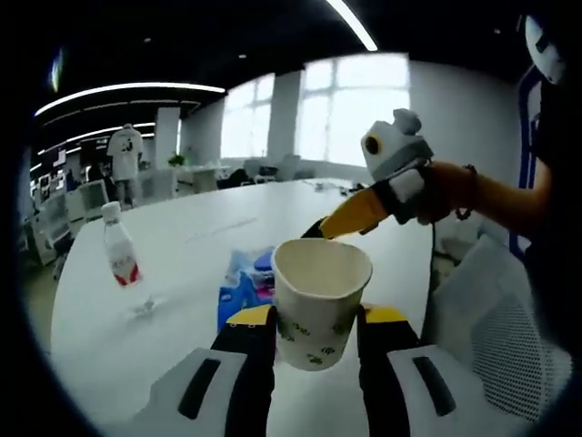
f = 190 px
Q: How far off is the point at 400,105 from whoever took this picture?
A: 1.91 metres.
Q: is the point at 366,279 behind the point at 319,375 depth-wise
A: No.
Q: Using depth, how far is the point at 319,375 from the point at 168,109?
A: 6.25 metres.
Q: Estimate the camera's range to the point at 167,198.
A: 1.76 metres.
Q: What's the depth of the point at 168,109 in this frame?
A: 3.59 metres.
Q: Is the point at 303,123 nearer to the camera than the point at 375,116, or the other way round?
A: The point at 375,116.
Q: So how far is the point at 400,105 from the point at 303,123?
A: 1.53 metres.
